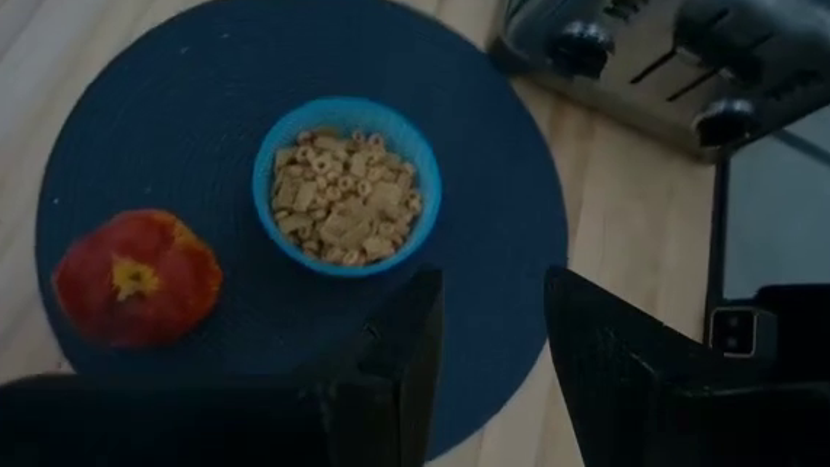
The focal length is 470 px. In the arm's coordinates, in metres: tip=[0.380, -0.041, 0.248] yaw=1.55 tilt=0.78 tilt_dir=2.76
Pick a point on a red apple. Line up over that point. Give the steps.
Red apple: at (137, 277)
Spot straight below the gripper: (357, 359)
Error right in the image ≈ -0.123 m
Error up in the image ≈ 0.030 m
Image right, in the arm's axes = (cos(yaw), sin(yaw)) = (cos(1.55), sin(1.55)) = (0.021, 1.000)
Image up, in the arm's axes = (-sin(yaw), cos(yaw)) = (-1.000, 0.021)
Move = error right * image right + error up * image up = -0.123 * (0.021, 1.000) + 0.030 * (-1.000, 0.021) = (-0.033, -0.122) m
Target = tip + move = (0.380, -0.041) + (-0.033, -0.122) = (0.347, -0.163) m
Distance to move = sqrt((-0.033)^2 + (-0.122)^2) = 0.126 m
Lined up already (within 0.02 m)? 0.126 >= 0.02, so no
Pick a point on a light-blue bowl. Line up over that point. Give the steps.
Light-blue bowl: at (348, 182)
Spot straight below the gripper: (357, 359)
Error right in the image ≈ -0.023 m
Error up in the image ≈ 0.108 m
Image right, in the arm's axes = (cos(yaw), sin(yaw)) = (cos(1.55), sin(1.55)) = (0.021, 1.000)
Image up, in the arm's axes = (-sin(yaw), cos(yaw)) = (-1.000, 0.021)
Move = error right * image right + error up * image up = -0.023 * (0.021, 1.000) + 0.108 * (-1.000, 0.021) = (-0.108, -0.021) m
Target = tip + move = (0.380, -0.041) + (-0.108, -0.021) = (0.272, -0.062) m
Distance to move = sqrt((-0.108)^2 + (-0.021)^2) = 0.110 m
Lined up already (within 0.02 m)? 0.110 >= 0.02, so no
